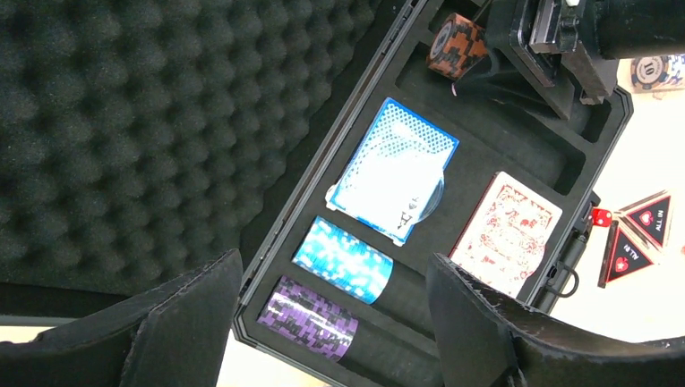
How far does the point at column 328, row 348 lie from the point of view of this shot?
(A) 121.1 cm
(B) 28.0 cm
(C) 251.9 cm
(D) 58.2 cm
B

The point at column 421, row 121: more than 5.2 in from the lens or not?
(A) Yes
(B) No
A

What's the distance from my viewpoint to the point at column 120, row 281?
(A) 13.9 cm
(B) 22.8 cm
B

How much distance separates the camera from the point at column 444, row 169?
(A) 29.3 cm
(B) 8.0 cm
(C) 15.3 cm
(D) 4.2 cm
A

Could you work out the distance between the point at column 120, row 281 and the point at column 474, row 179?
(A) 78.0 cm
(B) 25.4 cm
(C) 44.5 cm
B

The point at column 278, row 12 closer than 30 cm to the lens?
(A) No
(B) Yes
B

